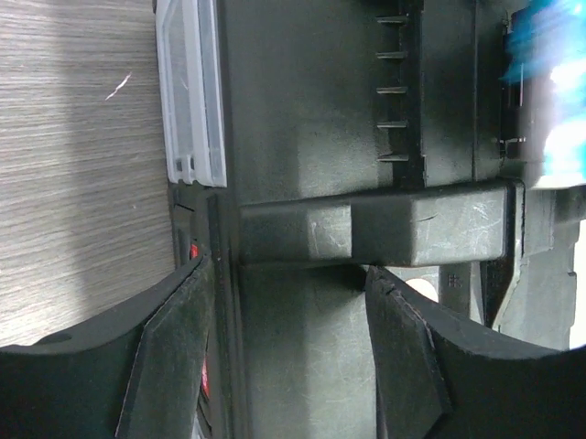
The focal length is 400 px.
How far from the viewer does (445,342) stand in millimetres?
72

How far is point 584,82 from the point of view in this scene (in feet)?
0.441

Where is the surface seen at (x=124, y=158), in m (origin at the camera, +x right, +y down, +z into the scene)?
(-0.114, -0.041, 0.266)

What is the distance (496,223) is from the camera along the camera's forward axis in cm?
14.5

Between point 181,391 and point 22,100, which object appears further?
point 22,100

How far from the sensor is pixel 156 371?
8.4 cm

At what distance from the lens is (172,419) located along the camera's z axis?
9.5cm

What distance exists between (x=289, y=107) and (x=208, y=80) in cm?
3.0

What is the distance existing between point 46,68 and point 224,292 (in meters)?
0.193

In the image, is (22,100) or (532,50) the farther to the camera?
(22,100)

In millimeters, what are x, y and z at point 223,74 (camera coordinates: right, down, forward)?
(-22, -47, 129)

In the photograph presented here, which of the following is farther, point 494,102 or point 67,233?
point 67,233

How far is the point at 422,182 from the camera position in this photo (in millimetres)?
143

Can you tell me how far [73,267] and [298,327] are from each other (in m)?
0.177

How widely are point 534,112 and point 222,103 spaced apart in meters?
0.113

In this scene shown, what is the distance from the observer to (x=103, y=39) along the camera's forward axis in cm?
25.3

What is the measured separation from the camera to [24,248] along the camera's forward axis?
23.3 centimetres

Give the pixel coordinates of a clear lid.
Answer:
[192,91]
